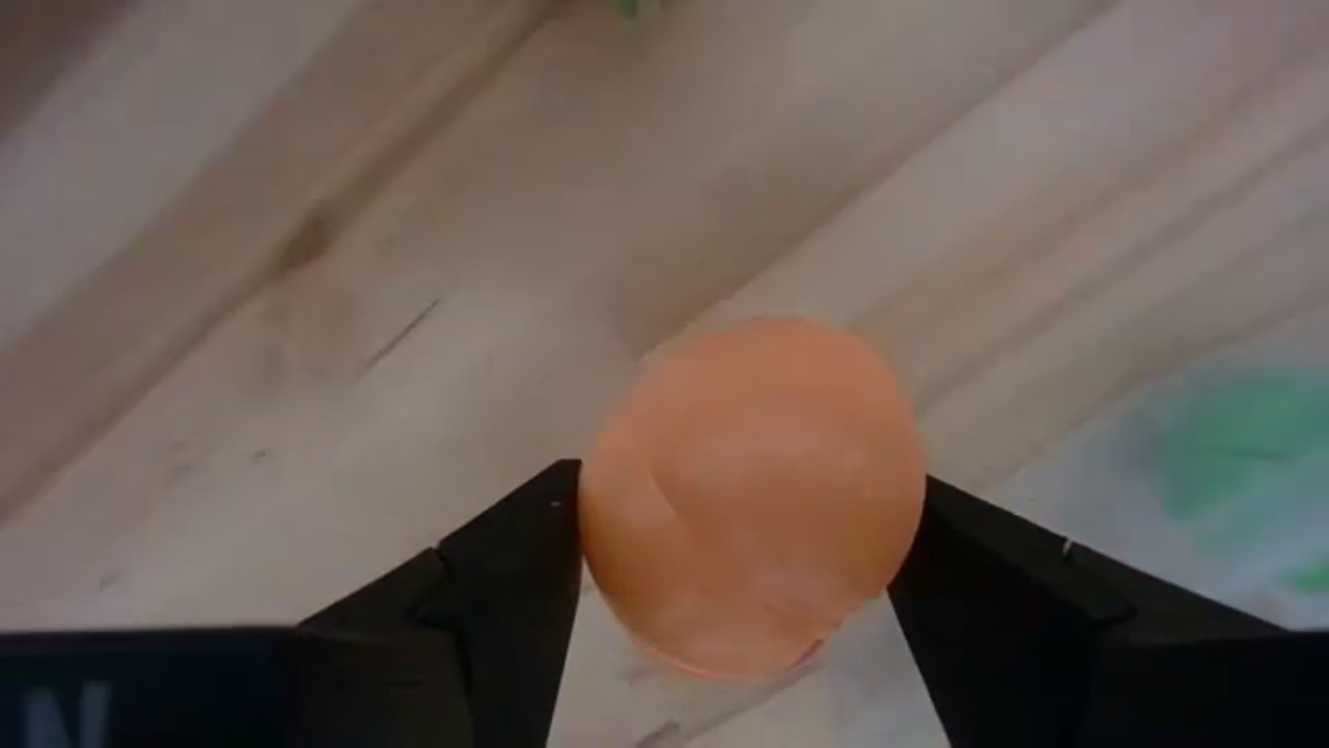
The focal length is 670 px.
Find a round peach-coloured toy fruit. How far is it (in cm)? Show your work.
Location: (754, 478)
Edges: (611, 605), (891, 376)
Apparent size = sqrt((891 - 611)^2 + (605 - 376)^2) = 362 px
Real size: about 4.8 cm
Distance from the camera = focal length * real size / apparent size = 670 * 4.8 / 362 = 8.9 cm
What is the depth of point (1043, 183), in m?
0.15
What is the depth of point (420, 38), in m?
0.13
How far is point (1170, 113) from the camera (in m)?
0.15
